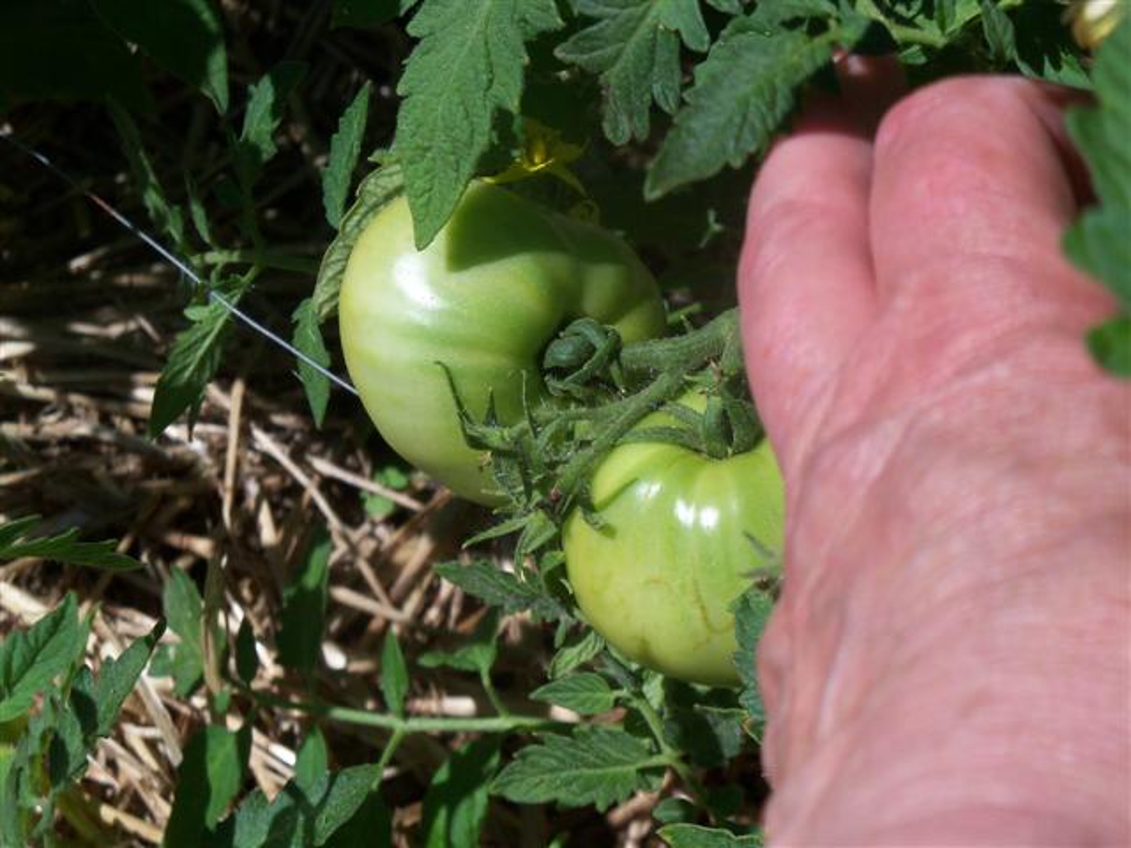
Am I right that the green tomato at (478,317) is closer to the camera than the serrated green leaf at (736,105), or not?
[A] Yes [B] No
B
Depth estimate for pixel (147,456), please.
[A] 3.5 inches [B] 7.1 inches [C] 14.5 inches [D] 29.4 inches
D
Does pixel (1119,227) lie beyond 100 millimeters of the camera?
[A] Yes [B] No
A
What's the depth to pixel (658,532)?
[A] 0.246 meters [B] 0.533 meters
B
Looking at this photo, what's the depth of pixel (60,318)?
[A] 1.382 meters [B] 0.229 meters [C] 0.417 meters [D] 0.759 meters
D
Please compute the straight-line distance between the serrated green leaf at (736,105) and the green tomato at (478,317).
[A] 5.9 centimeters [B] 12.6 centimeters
B
